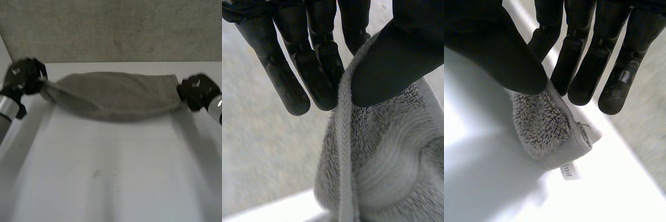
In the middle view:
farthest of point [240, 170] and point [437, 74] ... point [437, 74]
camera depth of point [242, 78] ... 53.7 centimeters
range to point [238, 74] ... 53.6 centimeters
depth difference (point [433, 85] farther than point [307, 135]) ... 13.8 centimeters
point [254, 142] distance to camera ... 52.5 centimeters
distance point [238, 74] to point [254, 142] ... 19.6 centimeters
